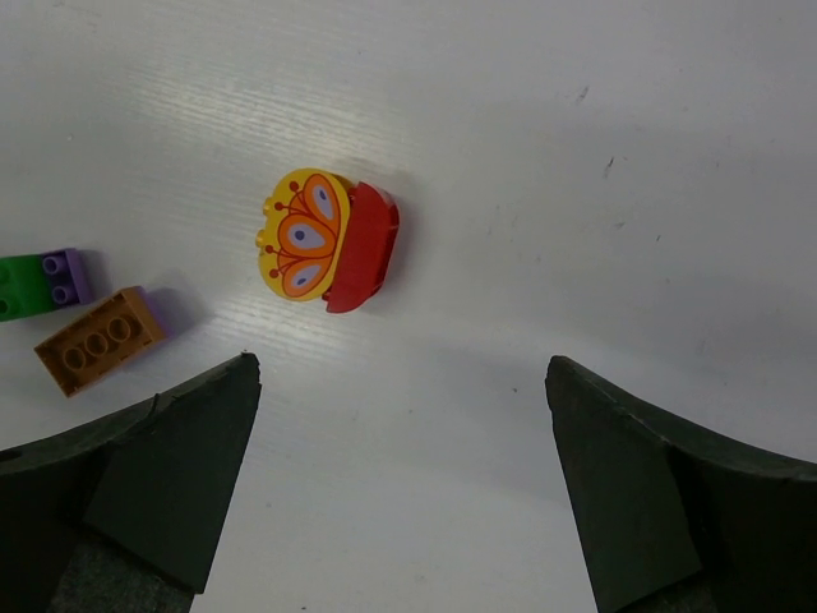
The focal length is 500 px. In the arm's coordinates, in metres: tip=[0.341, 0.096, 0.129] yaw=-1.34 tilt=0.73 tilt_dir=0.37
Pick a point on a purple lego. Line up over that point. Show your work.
Purple lego: at (64, 268)
Spot straight below the gripper: (438, 303)
Offset right in the image ≈ -0.199 m
Offset up in the image ≈ 0.018 m
Image right, in the arm's axes = (cos(yaw), sin(yaw)) = (cos(-1.34), sin(-1.34)) = (0.229, -0.973)
Image up, in the arm's axes = (-sin(yaw), cos(yaw)) = (0.973, 0.229)
Move = offset right × image right + offset up × image up = -0.199 × (0.229, -0.973) + 0.018 × (0.973, 0.229) = (-0.028, 0.198) m
Goal = tip + move = (0.341, 0.096) + (-0.028, 0.198) = (0.313, 0.294) m
Distance to move = √((-0.028)² + 0.198²) = 0.200 m
Lined up before moving (within 0.02 m)? 0.200 ≥ 0.02, so no
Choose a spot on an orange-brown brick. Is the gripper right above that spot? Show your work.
Orange-brown brick: at (120, 328)
Spot straight below the gripper: (438, 303)
Offset right in the image ≈ -0.164 m
Offset up in the image ≈ -0.012 m
Image right, in the arm's axes = (cos(yaw), sin(yaw)) = (cos(-1.34), sin(-1.34)) = (0.229, -0.973)
Image up, in the arm's axes = (-sin(yaw), cos(yaw)) = (0.973, 0.229)
Move = offset right × image right + offset up × image up = -0.164 × (0.229, -0.973) + (-0.012) × (0.973, 0.229) = (-0.049, 0.157) m
Goal = tip + move = (0.341, 0.096) + (-0.049, 0.157) = (0.292, 0.253) m
Distance to move = √((-0.049)² + 0.157²) = 0.164 m
Lined up (within 0.02 m)? 0.164 ≥ 0.02, so no
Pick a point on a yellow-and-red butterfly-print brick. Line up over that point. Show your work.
Yellow-and-red butterfly-print brick: at (324, 243)
Spot straight below the gripper: (438, 303)
Offset right in the image ≈ -0.051 m
Offset up in the image ≈ 0.033 m
Image right, in the arm's axes = (cos(yaw), sin(yaw)) = (cos(-1.34), sin(-1.34)) = (0.229, -0.973)
Image up, in the arm's axes = (-sin(yaw), cos(yaw)) = (0.973, 0.229)
Move = offset right × image right + offset up × image up = -0.051 × (0.229, -0.973) + 0.033 × (0.973, 0.229) = (0.020, 0.057) m
Goal = tip + move = (0.341, 0.096) + (0.020, 0.057) = (0.361, 0.153) m
Distance to move = √(0.020² + 0.057²) = 0.060 m
Lined up before moving (within 0.02 m)? 0.060 ≥ 0.02, so no
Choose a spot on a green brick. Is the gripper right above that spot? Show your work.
Green brick: at (23, 286)
Spot straight below the gripper: (438, 303)
Offset right in the image ≈ -0.210 m
Offset up in the image ≈ 0.010 m
Image right, in the arm's axes = (cos(yaw), sin(yaw)) = (cos(-1.34), sin(-1.34)) = (0.229, -0.973)
Image up, in the arm's axes = (-sin(yaw), cos(yaw)) = (0.973, 0.229)
Move = offset right × image right + offset up × image up = -0.210 × (0.229, -0.973) + 0.010 × (0.973, 0.229) = (-0.038, 0.207) m
Goal = tip + move = (0.341, 0.096) + (-0.038, 0.207) = (0.303, 0.303) m
Distance to move = √((-0.038)² + 0.207²) = 0.210 m
Lined up (within 0.02 m)? 0.210 ≥ 0.02, so no
